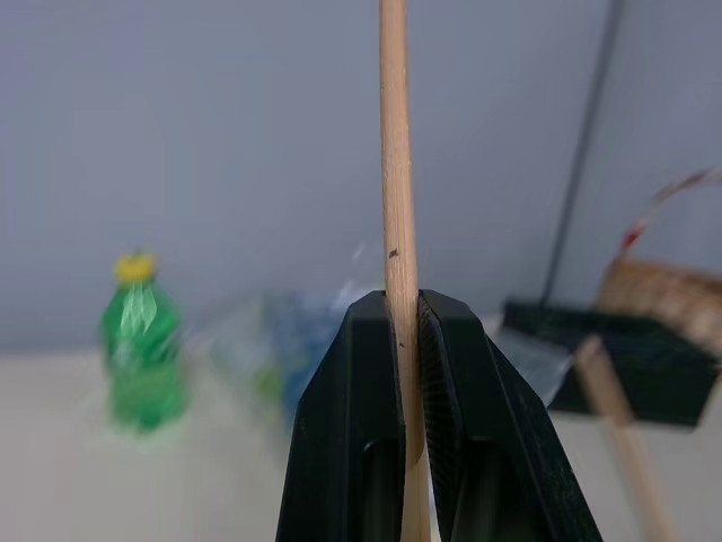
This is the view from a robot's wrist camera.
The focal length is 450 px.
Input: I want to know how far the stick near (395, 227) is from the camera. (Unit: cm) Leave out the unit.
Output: 9.8
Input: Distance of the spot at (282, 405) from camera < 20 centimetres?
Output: No
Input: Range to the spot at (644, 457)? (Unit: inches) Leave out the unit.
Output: 16.0
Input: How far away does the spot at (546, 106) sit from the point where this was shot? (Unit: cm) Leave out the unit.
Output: 82.8
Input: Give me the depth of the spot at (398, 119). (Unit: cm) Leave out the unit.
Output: 10.2
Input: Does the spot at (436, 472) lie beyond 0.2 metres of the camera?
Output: No
